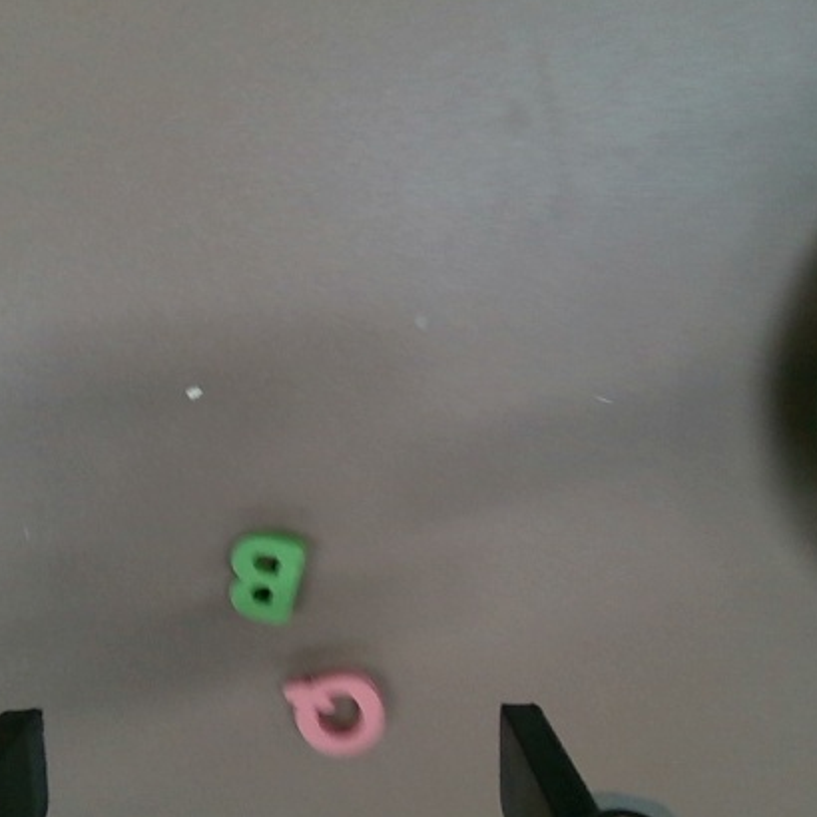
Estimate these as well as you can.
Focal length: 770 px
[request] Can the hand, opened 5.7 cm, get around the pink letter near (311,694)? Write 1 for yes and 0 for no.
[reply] 1
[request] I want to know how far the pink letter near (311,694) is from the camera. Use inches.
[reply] 11.4 in
